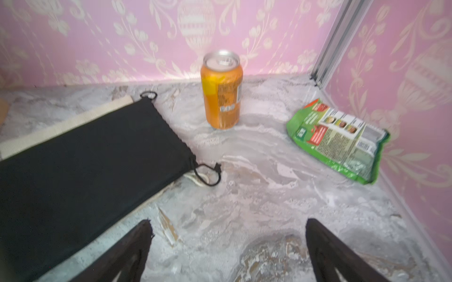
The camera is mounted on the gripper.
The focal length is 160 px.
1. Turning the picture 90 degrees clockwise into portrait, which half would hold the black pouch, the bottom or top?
Top.
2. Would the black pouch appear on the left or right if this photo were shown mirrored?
Right.
